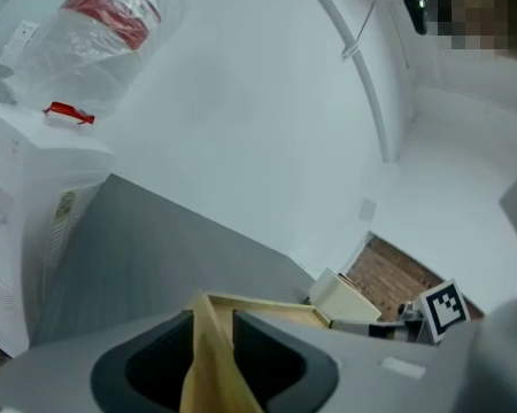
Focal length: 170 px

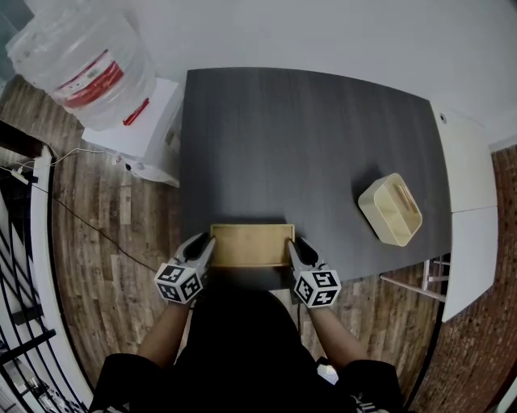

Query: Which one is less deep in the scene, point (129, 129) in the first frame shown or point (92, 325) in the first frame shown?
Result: point (92, 325) in the first frame shown
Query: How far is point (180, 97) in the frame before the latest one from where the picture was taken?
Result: 0.493 metres
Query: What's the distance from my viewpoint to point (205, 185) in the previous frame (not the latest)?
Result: 0.659 metres
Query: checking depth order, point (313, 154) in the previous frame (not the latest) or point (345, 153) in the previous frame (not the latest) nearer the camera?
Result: point (313, 154) in the previous frame (not the latest)
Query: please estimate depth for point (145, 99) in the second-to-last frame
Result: 0.429 metres
